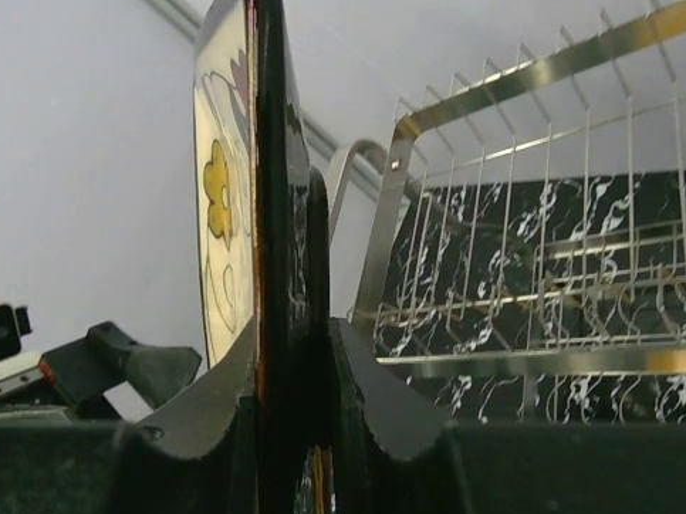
The range from the camera to the spot at x=512, y=90 is 47.4 centimeters.
Along the optical axis, the spot at x=398, y=9 lies beyond the spot at x=276, y=463 by 56.2 centimeters.
The depth of the spot at x=391, y=382 is 9.7 centimeters.
Between the spot at x=646, y=98 and the spot at x=414, y=185, the one that comes first in depth is the spot at x=414, y=185.
Measured from the camera, the spot at x=551, y=71 is 44.9 centimeters away.
